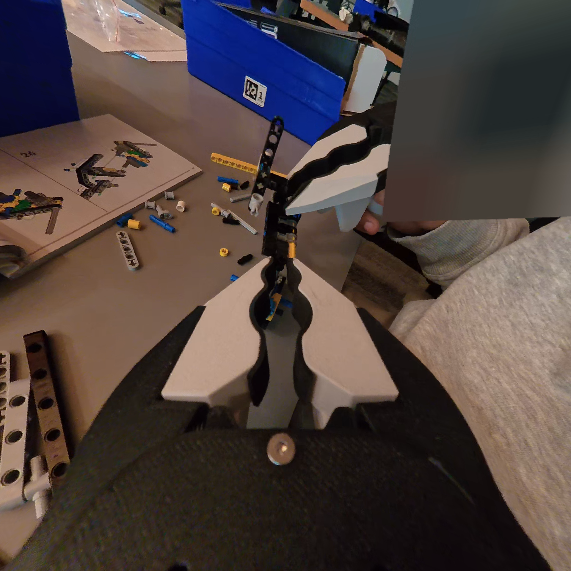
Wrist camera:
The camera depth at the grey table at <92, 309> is 15.8 centimetres.
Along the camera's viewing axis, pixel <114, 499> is 4.3 centimetres out.
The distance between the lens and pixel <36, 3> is 17.6 centimetres.
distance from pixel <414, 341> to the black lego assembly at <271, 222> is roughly 14.6 centimetres
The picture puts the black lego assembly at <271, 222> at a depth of 16.6 centimetres.
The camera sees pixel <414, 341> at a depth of 19.2 centimetres.
